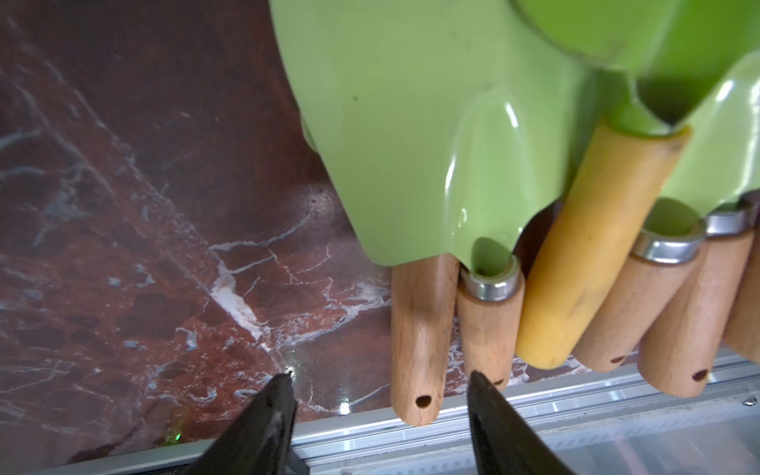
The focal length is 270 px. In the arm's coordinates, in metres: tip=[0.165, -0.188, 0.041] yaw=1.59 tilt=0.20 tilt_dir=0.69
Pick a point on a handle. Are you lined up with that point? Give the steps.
Handle: at (423, 281)
Going straight down, the gripper lands at: (369, 308)
Offset right in the image ≈ 0.014 m
Offset up in the image ≈ 0.041 m
Image right, in the arm's axes = (cos(yaw), sin(yaw)) = (cos(1.59), sin(1.59)) = (-0.019, 1.000)
Image up, in the arm's axes = (-sin(yaw), cos(yaw)) = (-1.000, -0.019)
Move = offset right × image right + offset up × image up = 0.014 × (-0.019, 1.000) + 0.041 × (-1.000, -0.019) = (-0.041, 0.013) m
Target = tip + move = (0.165, -0.188) + (-0.041, 0.013) = (0.124, -0.175) m
Length of the move = √((-0.041)² + 0.013²) = 0.043 m
Lined up (within 0.02 m)? 0.043 ≥ 0.02, so no
